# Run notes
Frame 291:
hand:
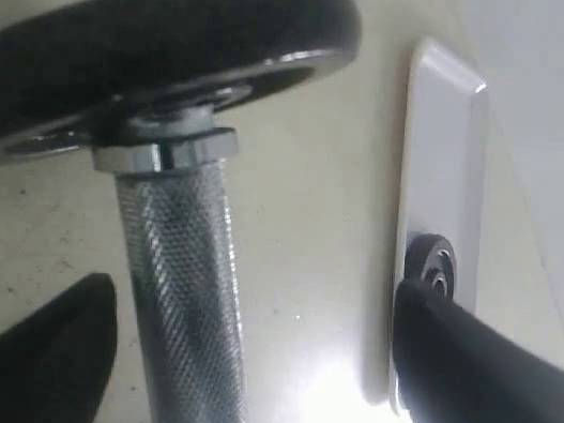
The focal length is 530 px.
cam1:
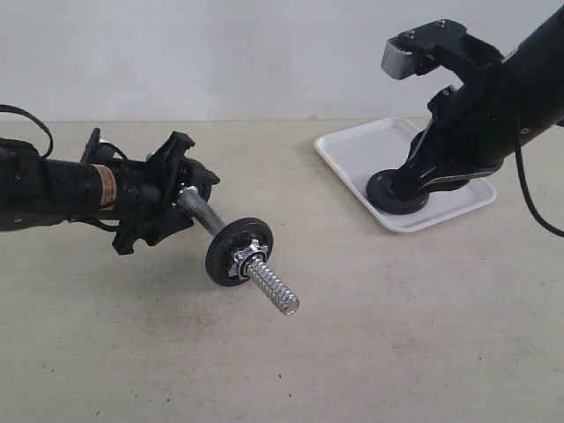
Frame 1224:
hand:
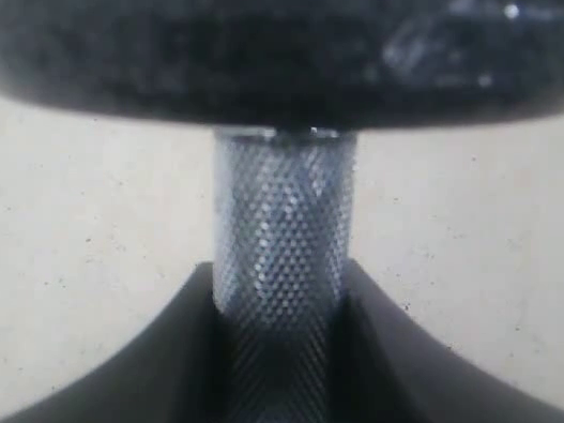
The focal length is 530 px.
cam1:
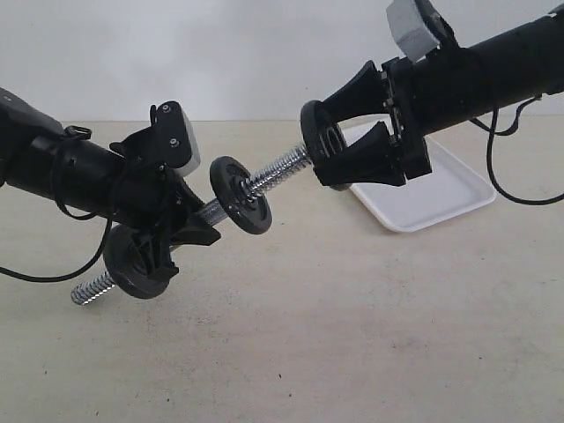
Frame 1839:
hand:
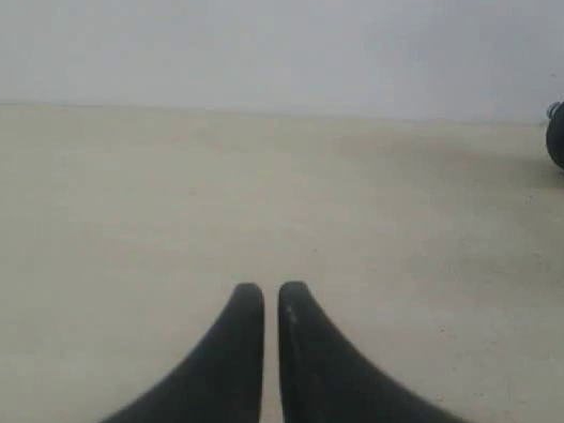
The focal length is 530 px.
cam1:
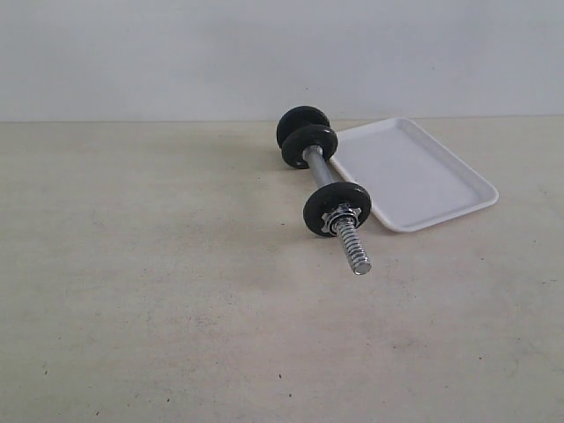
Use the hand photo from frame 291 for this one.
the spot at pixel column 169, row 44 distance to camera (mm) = 71
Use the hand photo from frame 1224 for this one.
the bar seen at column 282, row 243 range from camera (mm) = 91
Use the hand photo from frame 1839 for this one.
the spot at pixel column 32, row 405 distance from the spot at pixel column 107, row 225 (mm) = 174
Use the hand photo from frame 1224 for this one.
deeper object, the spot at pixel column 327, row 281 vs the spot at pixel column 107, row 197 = spot at pixel column 107, row 197
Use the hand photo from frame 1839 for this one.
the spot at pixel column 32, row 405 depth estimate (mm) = 298
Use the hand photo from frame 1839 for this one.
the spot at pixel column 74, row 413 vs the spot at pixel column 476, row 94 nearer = spot at pixel column 74, row 413
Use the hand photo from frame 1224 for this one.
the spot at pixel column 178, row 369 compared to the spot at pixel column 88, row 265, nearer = spot at pixel column 178, row 369
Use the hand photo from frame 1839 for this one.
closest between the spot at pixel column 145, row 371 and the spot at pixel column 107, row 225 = spot at pixel column 145, row 371
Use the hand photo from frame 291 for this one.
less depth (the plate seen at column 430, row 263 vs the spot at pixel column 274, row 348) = spot at pixel column 274, row 348
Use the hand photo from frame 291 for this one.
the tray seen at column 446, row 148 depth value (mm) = 422
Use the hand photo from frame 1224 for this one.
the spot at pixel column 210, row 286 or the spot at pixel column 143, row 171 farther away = spot at pixel column 143, row 171
